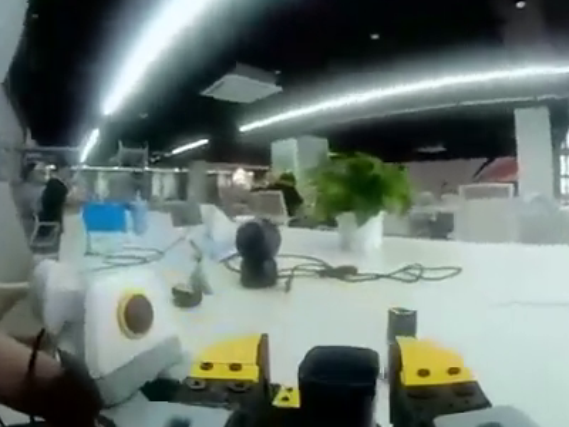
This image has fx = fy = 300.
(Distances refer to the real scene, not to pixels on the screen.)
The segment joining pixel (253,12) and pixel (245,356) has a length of 294 cm.
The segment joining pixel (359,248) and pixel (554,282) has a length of 57 cm.
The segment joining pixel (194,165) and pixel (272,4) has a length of 359 cm.
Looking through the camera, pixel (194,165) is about 533 cm away.
